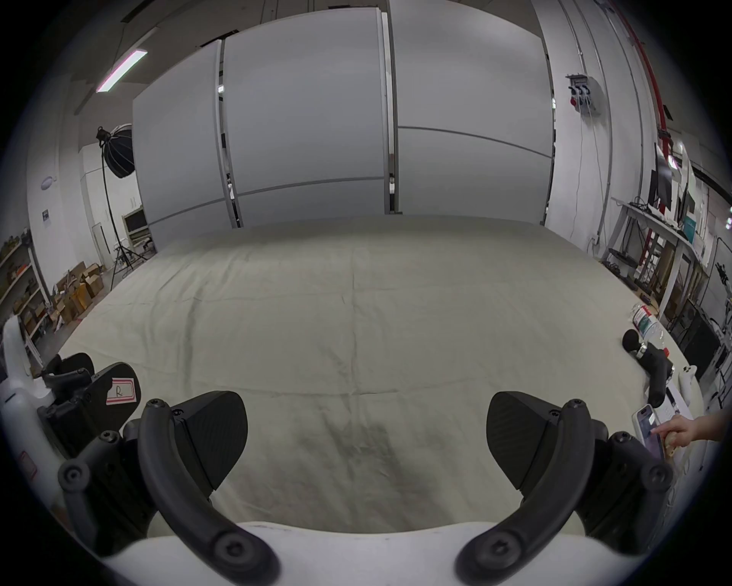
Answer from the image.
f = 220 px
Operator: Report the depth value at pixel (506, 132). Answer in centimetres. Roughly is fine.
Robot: ~93 centimetres
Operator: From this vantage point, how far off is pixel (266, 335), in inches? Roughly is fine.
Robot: ~12 inches
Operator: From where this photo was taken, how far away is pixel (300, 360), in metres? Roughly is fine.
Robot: ~0.28 metres
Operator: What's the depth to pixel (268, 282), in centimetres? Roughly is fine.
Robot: ~45 centimetres
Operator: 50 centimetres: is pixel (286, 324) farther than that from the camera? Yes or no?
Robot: No
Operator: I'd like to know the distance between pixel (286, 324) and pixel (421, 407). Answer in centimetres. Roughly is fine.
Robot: ~24 centimetres
